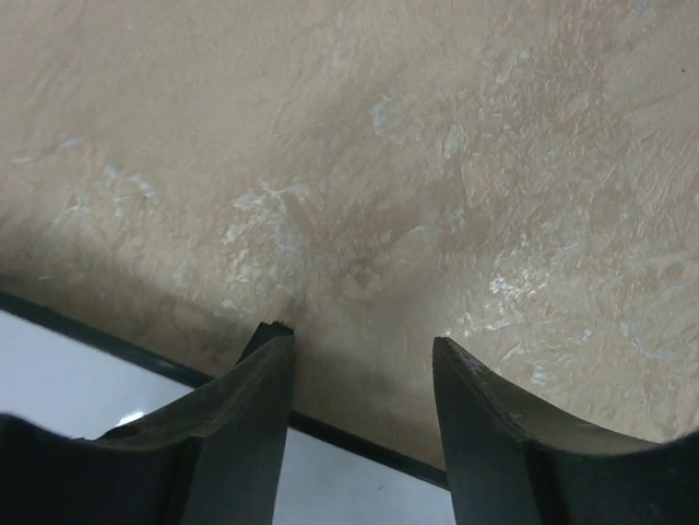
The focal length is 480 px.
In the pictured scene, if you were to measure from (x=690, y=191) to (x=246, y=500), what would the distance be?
0.594ft

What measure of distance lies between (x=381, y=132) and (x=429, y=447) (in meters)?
0.124

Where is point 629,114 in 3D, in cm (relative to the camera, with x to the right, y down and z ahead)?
(10.0, -5.3, 16.5)

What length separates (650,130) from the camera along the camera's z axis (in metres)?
0.166

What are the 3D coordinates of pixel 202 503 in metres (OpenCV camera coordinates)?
(-0.020, 0.033, 0.064)

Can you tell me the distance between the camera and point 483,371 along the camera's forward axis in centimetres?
11.3

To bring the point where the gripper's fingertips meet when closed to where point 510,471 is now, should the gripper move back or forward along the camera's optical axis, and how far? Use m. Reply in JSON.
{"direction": "back", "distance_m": 0.083}

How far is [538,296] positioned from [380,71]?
0.101 metres

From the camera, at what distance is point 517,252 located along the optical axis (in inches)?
6.85

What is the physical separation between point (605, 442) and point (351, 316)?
0.380 ft

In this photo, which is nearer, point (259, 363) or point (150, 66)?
point (259, 363)

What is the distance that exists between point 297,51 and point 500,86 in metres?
0.071

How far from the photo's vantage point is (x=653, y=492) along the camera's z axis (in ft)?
0.127

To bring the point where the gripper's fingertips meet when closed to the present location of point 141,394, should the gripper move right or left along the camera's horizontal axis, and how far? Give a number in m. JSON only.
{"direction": "left", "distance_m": 0.071}

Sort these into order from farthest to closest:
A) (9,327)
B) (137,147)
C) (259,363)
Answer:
(137,147) → (9,327) → (259,363)

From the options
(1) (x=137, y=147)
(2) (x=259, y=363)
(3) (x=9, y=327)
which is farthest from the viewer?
(1) (x=137, y=147)

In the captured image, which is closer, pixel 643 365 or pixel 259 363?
pixel 259 363

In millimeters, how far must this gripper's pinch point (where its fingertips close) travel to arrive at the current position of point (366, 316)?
33

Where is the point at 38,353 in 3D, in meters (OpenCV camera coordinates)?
(-0.096, 0.028, 0.149)

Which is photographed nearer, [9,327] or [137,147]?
[9,327]

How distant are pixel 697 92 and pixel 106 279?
0.225 metres

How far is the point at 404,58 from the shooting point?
0.535 feet

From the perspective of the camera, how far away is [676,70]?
16.2 cm

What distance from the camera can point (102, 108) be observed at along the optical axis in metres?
0.168

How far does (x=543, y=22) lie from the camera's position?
6.31 inches

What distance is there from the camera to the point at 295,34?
16.2 cm

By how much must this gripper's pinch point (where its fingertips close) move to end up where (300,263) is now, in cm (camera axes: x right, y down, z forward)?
(-2.2, -2.8, 2.8)
